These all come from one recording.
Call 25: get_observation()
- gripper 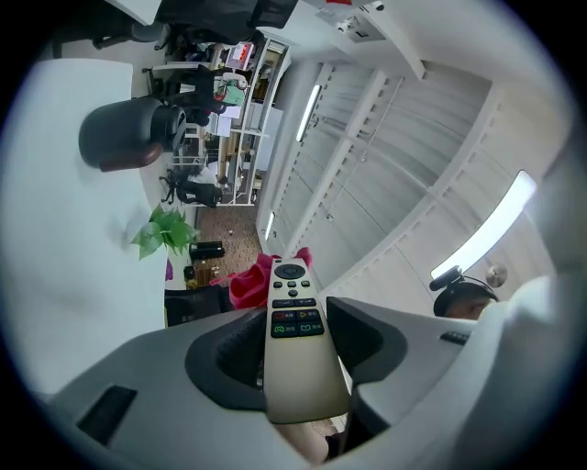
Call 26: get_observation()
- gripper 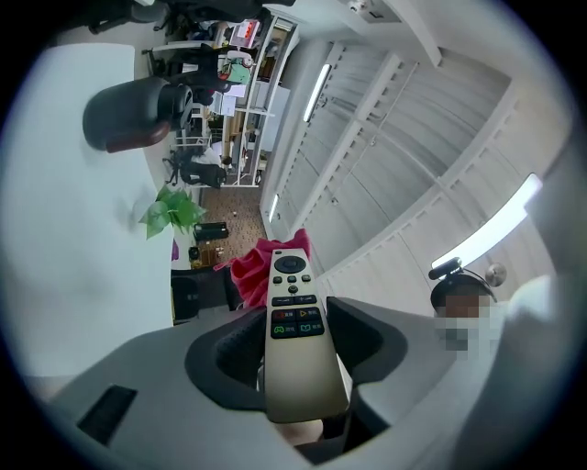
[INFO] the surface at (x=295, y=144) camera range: 10.4 feet.
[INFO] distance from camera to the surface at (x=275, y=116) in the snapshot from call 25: 11.2 feet.
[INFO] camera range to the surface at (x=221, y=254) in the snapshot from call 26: 13.2 feet.
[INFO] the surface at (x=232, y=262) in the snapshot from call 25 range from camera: 14.0 feet.
